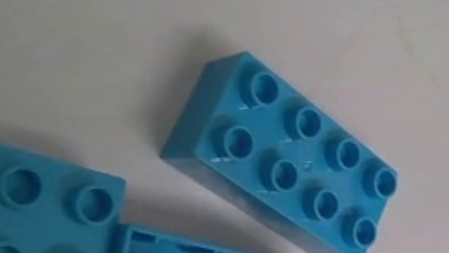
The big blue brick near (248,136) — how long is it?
6.6 cm or so.

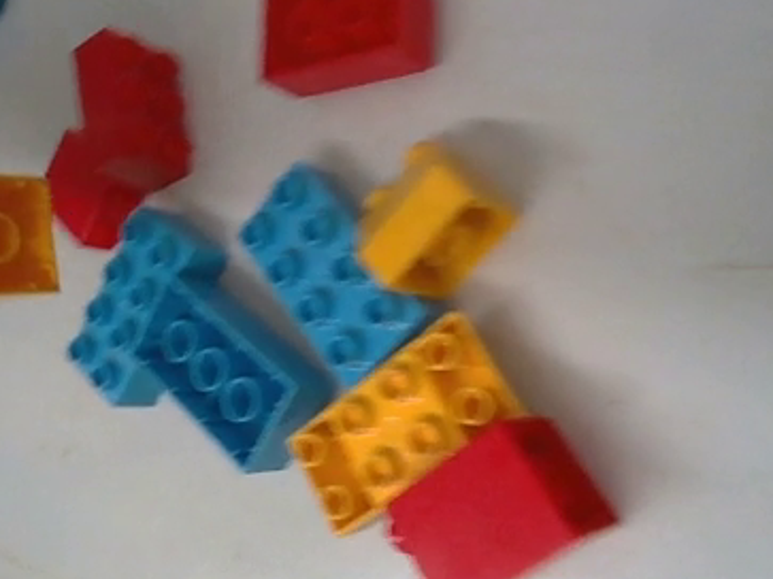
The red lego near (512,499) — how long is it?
4.5 cm or so.

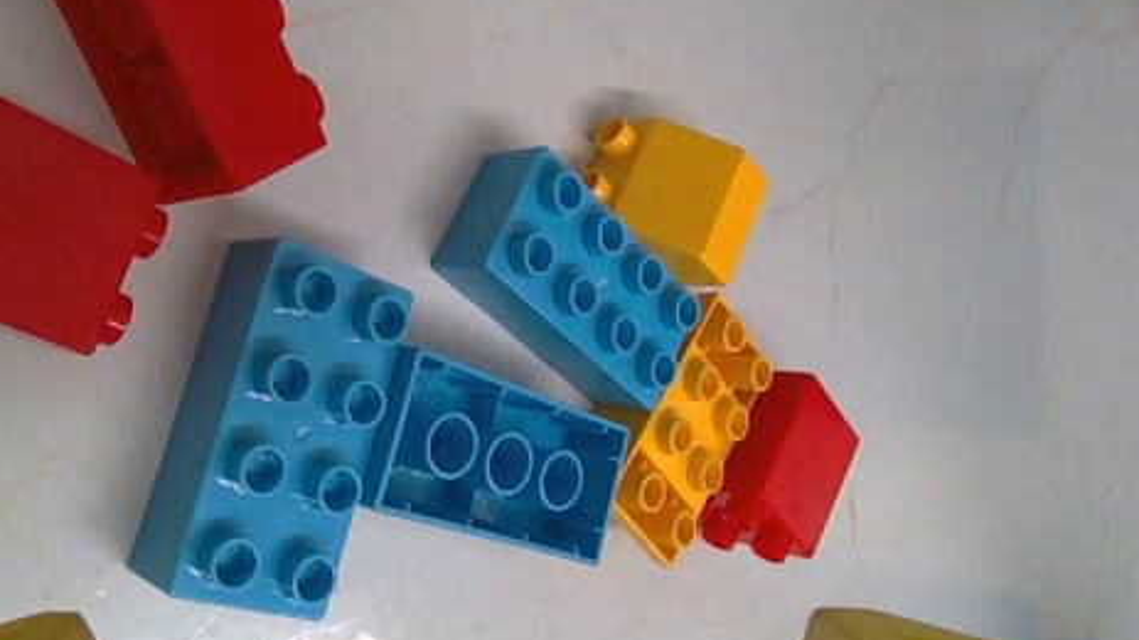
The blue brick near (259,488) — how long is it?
6.2 cm or so.

